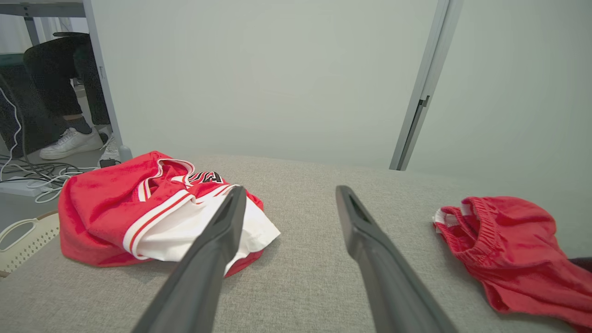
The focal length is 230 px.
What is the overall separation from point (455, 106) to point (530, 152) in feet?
1.111

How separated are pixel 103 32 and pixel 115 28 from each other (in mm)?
44

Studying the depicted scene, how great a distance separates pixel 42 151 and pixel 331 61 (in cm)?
152.2

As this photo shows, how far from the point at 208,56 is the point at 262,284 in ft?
2.199

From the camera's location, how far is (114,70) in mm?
679

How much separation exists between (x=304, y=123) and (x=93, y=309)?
0.655 m

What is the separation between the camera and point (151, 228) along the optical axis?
8.00 inches

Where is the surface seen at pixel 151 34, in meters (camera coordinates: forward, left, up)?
(0.631, 0.415, 0.409)

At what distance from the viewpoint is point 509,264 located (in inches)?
8.11

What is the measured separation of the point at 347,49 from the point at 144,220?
0.658 metres

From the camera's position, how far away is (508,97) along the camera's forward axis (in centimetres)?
67.4

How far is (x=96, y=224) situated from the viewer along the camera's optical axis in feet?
0.707

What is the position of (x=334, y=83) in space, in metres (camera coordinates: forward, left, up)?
(0.681, -0.116, 0.281)

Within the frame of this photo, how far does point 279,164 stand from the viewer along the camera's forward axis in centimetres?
47.0

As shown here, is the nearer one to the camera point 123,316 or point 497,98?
point 123,316

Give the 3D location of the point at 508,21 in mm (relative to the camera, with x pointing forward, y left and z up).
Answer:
(586, -588, 433)

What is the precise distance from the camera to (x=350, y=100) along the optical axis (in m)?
0.702

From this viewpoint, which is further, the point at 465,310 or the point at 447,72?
the point at 447,72

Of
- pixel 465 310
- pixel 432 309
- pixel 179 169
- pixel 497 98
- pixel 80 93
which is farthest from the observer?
pixel 80 93

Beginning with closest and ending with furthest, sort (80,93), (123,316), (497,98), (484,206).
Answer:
(123,316) < (484,206) < (497,98) < (80,93)

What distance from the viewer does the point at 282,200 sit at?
34.4cm

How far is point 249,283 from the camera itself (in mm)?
222

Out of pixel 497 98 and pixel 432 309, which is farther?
pixel 497 98
